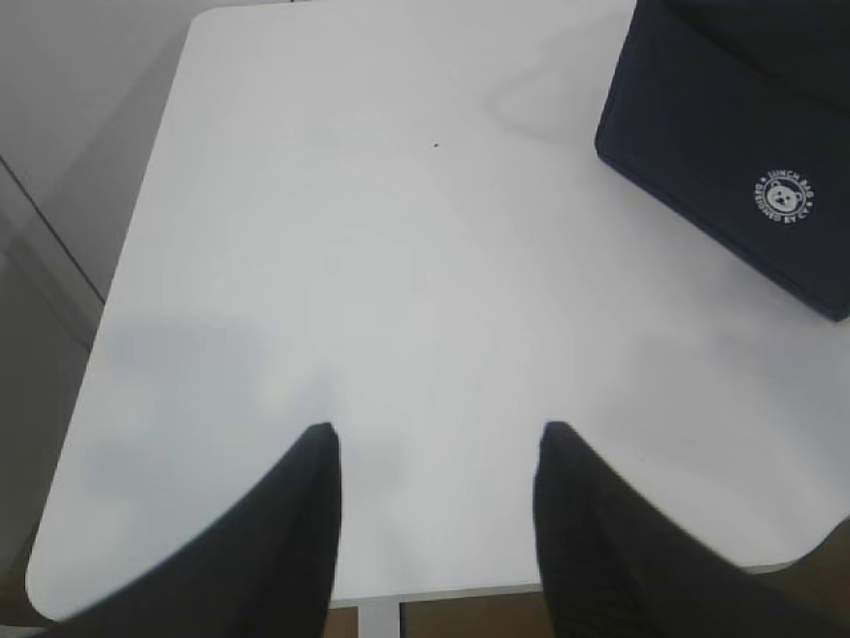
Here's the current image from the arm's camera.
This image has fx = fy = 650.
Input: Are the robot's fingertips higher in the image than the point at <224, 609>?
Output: yes
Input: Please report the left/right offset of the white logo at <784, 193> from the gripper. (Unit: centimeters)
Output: 18.9 cm right
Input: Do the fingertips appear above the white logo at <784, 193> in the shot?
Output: no
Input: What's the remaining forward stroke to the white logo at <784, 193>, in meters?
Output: 0.251 m
